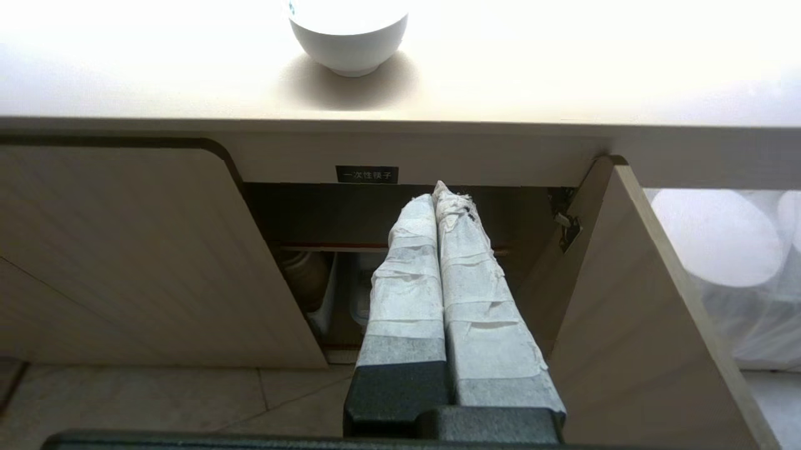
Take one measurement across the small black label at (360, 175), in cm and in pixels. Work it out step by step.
True size: about 6.4 cm
Edges: (336, 175), (398, 175)
Apparent size = 398 - 336 = 62 px
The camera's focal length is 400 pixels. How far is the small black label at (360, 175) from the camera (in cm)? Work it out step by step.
Depth = focal length * true size / apparent size = 400 * 6.4 / 62 = 41.3 cm
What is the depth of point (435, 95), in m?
0.363
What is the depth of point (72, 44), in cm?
39.0
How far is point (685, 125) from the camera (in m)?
0.351
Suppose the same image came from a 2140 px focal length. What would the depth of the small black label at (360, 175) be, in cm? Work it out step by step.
Depth = focal length * true size / apparent size = 2140 * 6.4 / 62 = 220.9 cm
